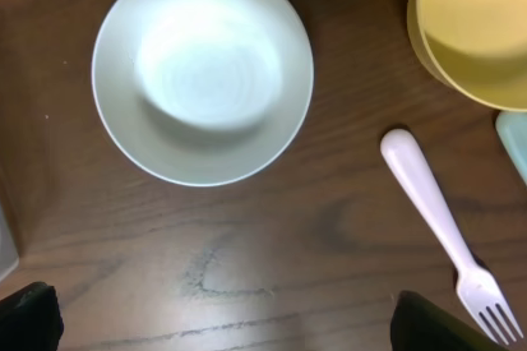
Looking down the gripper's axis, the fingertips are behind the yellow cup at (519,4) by 196 millimetres.
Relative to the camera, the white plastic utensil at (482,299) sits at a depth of 276 millimetres.
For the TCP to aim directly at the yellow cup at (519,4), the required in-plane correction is 180 millimetres right and 59 millimetres up.
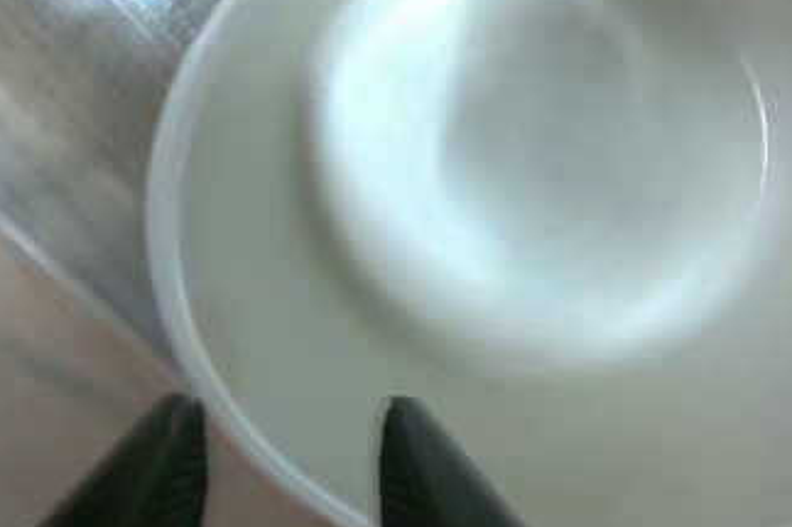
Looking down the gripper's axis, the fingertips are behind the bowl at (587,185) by 69 millimetres.
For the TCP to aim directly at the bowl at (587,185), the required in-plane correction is 59 millimetres right and 4 millimetres up.
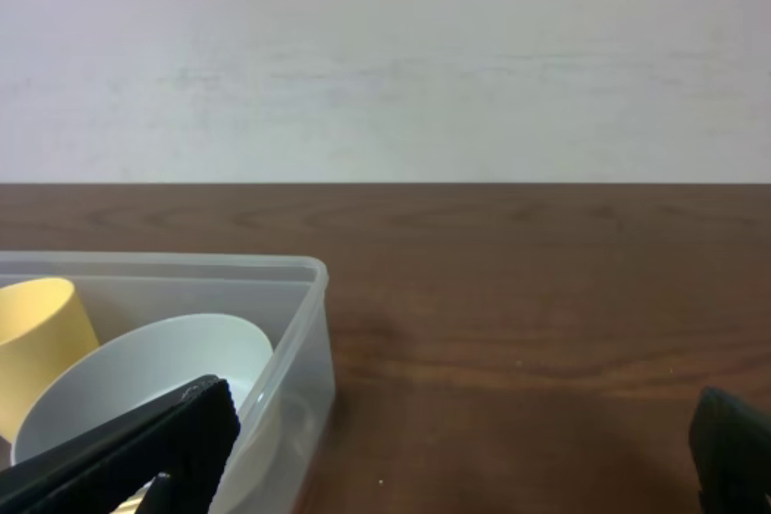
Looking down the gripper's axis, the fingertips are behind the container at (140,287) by 184 millimetres.
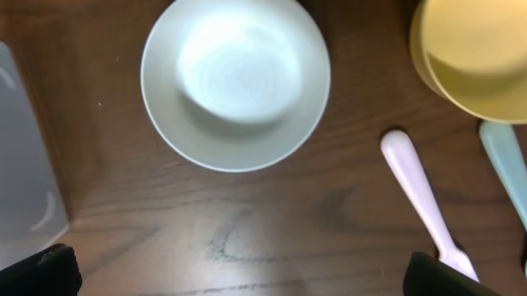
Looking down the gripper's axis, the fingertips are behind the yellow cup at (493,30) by 184 millimetres.
